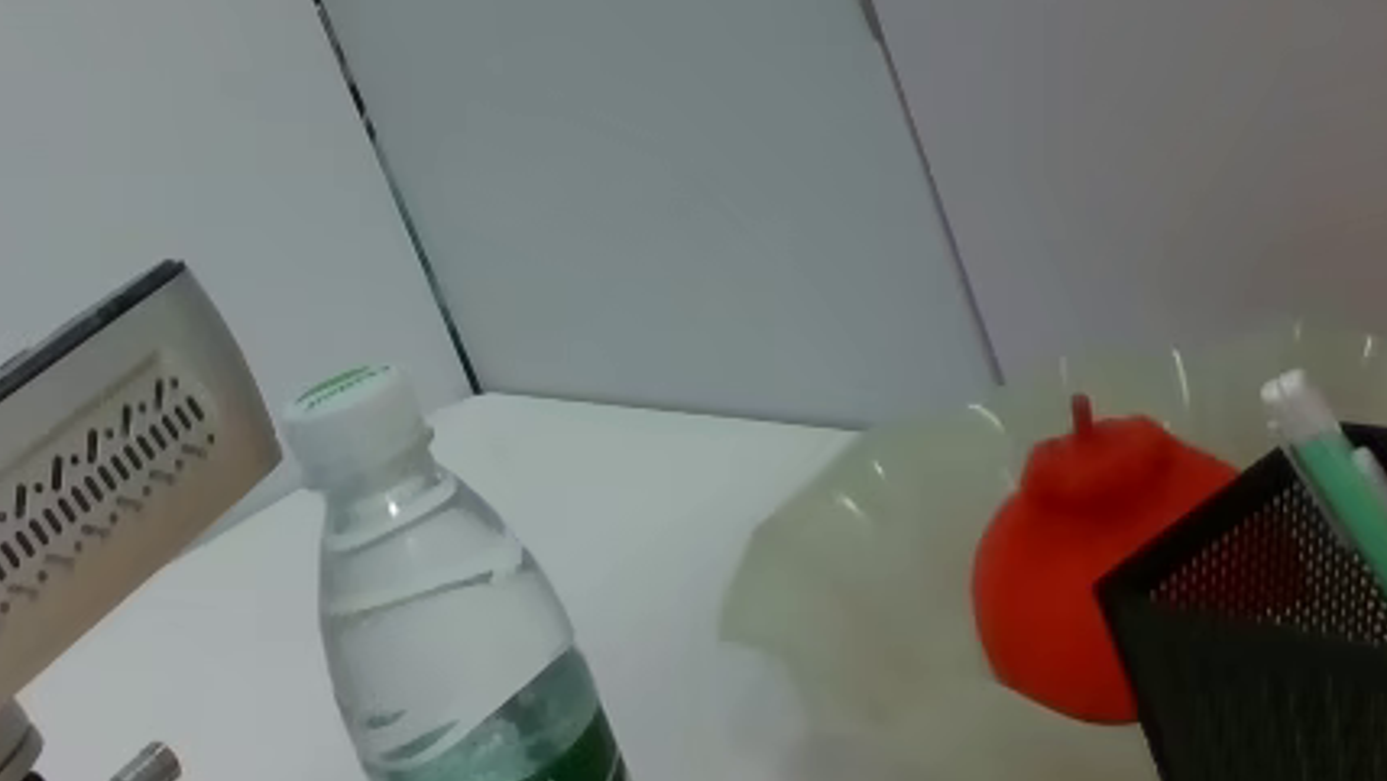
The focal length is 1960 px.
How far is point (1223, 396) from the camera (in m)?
0.608
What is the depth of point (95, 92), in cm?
98.1
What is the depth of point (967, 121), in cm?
68.5
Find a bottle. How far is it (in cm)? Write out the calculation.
Pixel: (484, 750)
Endpoints: (358, 754), (584, 663)
Size in pixels = √((584 − 358)² + (754 − 663)²) = 244 px
Actual size ≈ 5.8 cm
Distance = focal length × actual size ÷ size in pixels = 1960 × 5.8 ÷ 244 = 46.6 cm
